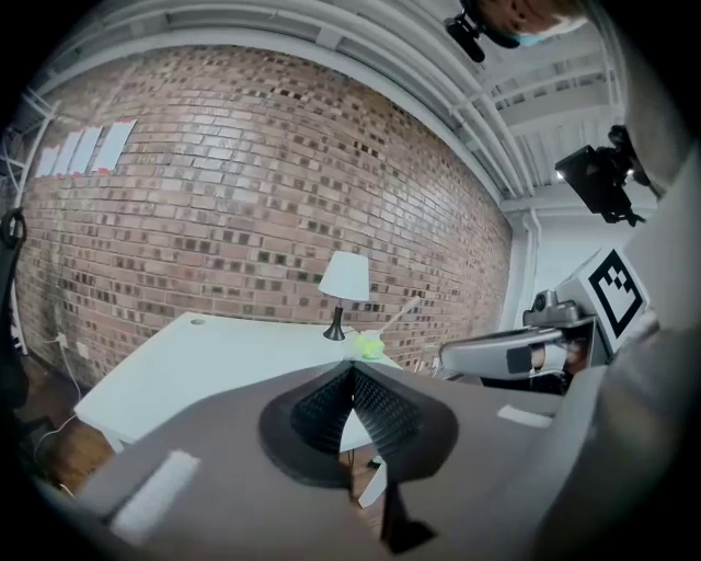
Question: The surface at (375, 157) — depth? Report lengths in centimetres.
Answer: 85

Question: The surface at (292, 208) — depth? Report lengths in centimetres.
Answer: 70

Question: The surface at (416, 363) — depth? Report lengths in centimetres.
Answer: 121

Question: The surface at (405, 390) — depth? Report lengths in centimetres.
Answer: 6

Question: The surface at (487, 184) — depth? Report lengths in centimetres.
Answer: 156

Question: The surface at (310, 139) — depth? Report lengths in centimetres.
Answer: 68

